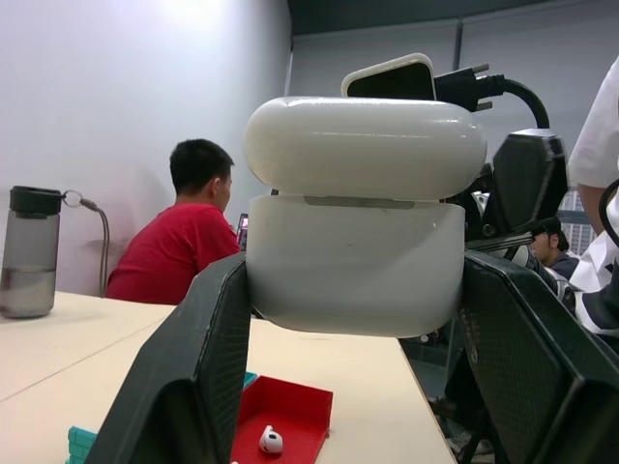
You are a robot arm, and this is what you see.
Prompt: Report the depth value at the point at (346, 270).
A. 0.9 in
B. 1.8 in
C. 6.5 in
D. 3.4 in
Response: D. 3.4 in

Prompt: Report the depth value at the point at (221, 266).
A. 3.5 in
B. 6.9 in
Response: A. 3.5 in

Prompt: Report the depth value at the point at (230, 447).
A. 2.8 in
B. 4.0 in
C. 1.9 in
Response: A. 2.8 in

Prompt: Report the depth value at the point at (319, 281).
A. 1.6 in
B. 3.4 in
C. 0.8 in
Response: B. 3.4 in

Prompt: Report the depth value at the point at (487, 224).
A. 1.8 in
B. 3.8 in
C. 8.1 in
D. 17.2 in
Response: C. 8.1 in

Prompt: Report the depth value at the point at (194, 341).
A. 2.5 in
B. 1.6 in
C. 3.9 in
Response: A. 2.5 in

